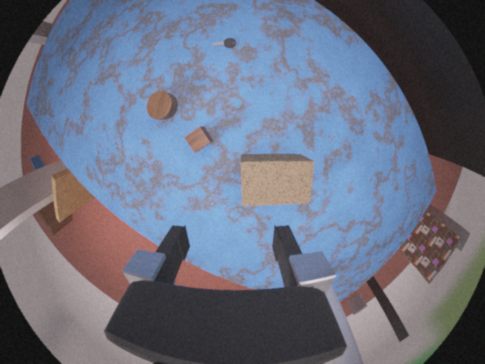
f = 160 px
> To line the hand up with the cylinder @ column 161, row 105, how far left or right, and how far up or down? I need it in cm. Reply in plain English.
Move the gripper 10.4 cm left and 12.8 cm up.
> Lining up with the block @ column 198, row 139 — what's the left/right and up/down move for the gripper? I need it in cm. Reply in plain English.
Adjust 4.8 cm left and 7.4 cm up.
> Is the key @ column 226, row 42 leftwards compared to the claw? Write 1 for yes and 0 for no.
1
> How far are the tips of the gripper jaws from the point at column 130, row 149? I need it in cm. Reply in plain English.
Approximately 24.5 cm.
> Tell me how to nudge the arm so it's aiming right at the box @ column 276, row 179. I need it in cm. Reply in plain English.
Adjust 5.4 cm right and 2.5 cm up.
